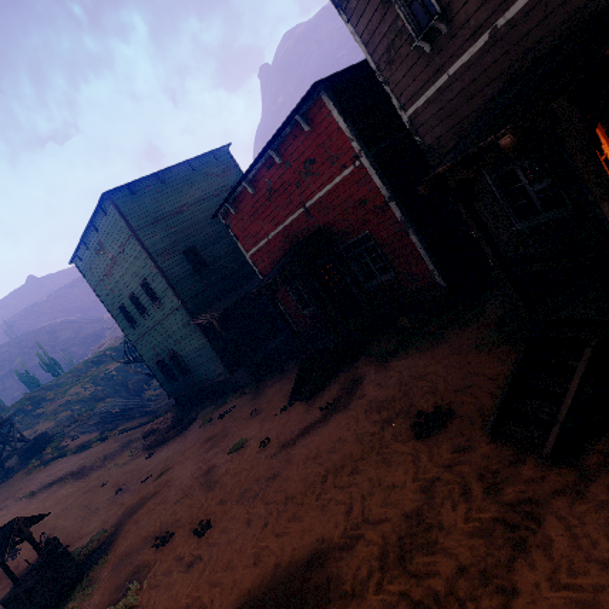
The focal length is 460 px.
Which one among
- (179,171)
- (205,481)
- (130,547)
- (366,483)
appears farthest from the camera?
(179,171)

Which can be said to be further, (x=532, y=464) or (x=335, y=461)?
(x=335, y=461)

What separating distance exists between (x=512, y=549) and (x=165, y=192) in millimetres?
21321

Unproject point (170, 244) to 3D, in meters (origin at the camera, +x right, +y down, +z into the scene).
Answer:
(-6.61, -2.88, 21.65)

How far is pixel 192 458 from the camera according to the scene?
15304mm

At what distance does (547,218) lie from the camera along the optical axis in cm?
876

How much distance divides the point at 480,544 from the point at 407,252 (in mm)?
8659

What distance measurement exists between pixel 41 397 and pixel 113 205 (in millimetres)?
33646

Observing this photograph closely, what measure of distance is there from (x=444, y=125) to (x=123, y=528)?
1362 centimetres

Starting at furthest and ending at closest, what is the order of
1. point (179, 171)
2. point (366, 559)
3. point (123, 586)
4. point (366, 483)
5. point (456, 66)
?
point (179, 171)
point (123, 586)
point (456, 66)
point (366, 483)
point (366, 559)

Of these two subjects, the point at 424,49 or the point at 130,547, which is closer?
the point at 424,49

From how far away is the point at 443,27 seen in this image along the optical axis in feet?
27.1

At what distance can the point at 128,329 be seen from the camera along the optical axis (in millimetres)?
26173

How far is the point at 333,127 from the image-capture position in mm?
12337

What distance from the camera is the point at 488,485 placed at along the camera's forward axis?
611cm

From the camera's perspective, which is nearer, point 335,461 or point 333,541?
point 333,541

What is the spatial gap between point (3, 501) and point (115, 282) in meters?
14.0

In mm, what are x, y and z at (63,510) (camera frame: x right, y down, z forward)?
(-10446, 8890, 18190)

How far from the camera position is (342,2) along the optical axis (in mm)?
10061

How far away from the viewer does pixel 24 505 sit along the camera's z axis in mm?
20820

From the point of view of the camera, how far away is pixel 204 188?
23952 mm

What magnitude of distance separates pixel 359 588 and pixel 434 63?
8.81 metres

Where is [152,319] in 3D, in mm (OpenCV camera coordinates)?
(-8217, 848, 23646)
